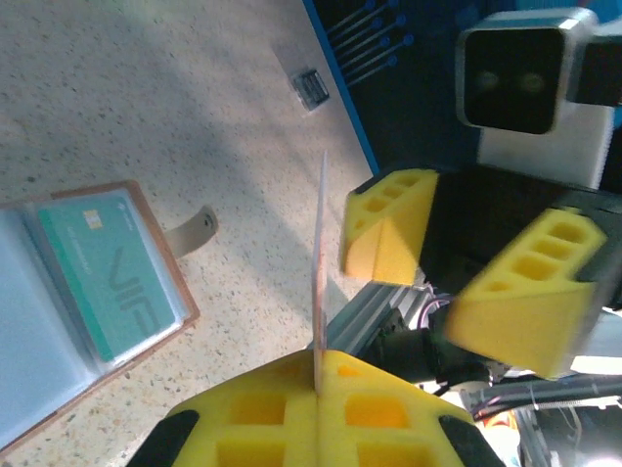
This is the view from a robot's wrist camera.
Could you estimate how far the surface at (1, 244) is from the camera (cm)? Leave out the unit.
18
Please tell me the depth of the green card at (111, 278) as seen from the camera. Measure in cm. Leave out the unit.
21
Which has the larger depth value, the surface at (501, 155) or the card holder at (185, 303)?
card holder at (185, 303)
